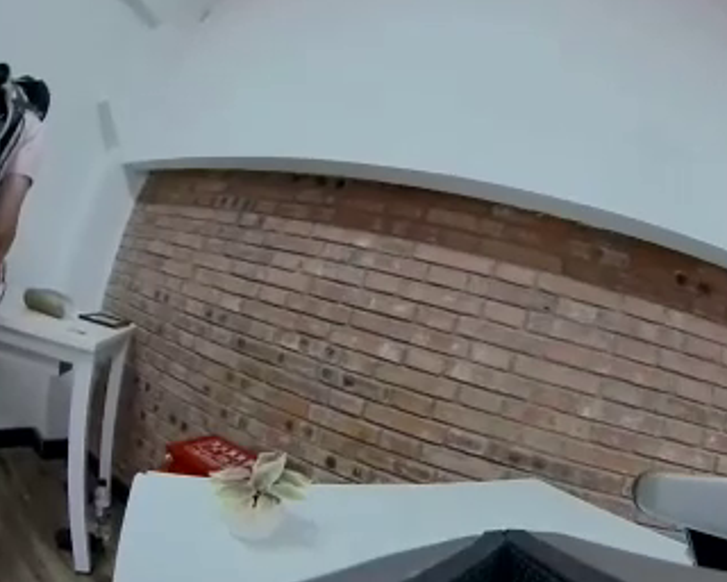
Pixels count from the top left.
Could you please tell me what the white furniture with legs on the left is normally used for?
Holding things on its top
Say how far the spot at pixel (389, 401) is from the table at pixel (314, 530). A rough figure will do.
Roughly 57 centimeters
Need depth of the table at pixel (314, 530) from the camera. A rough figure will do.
Roughly 36 centimeters
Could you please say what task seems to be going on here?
The camera is facing a white tabletop with a small potted plant on it, but no clear task can be seen.
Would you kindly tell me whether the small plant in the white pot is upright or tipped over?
Upright
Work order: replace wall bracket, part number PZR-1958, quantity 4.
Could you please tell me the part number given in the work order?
PZR-1958
